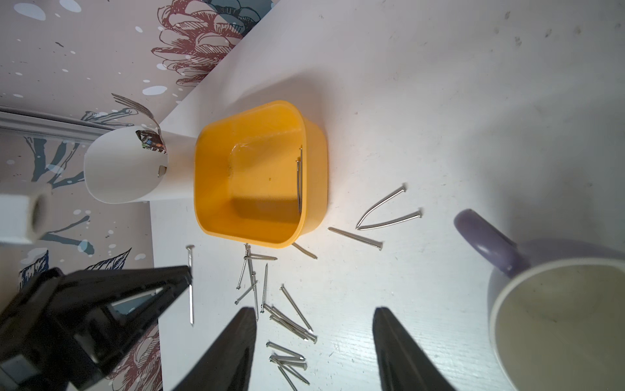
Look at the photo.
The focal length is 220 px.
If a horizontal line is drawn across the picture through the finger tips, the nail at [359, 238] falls above it.
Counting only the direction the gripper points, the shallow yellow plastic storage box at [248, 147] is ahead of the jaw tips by 316 millimeters.
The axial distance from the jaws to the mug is 60 millimeters.
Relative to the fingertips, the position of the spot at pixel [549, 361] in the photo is lower.
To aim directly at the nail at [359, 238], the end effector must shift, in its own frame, down.
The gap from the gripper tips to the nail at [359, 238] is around 183 millimeters.
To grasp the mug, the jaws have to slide right.
